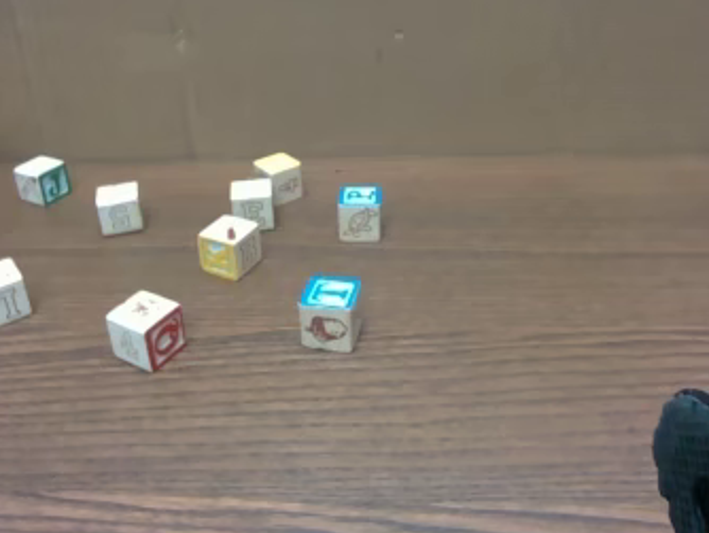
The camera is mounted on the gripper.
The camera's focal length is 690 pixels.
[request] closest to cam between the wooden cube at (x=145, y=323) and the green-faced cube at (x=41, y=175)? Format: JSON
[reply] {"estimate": "wooden cube"}
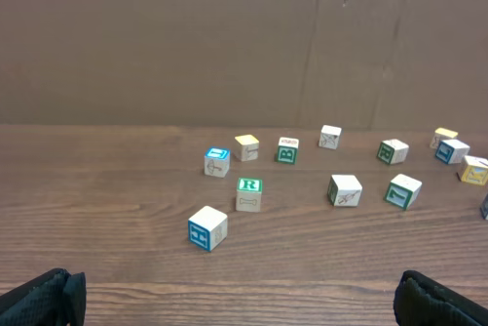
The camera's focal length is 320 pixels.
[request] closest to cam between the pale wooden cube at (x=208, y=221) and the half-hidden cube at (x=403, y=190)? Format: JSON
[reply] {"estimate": "pale wooden cube"}
